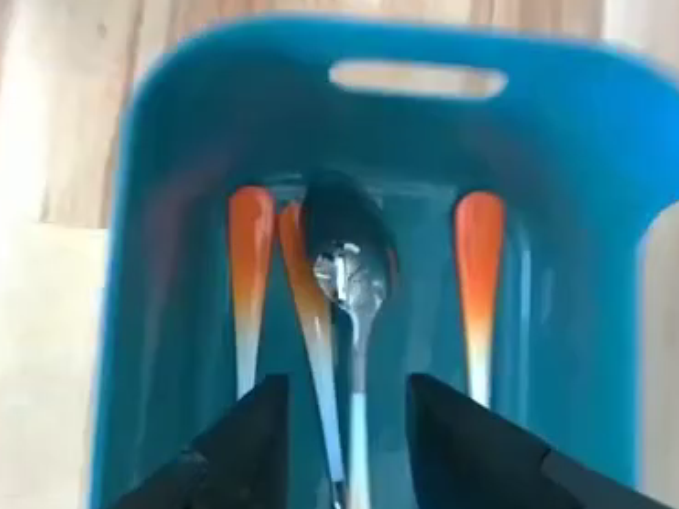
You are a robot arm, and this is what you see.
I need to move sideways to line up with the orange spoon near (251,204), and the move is 2.6 centimetres left.
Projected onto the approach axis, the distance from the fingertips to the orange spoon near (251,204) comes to 9.5 centimetres.
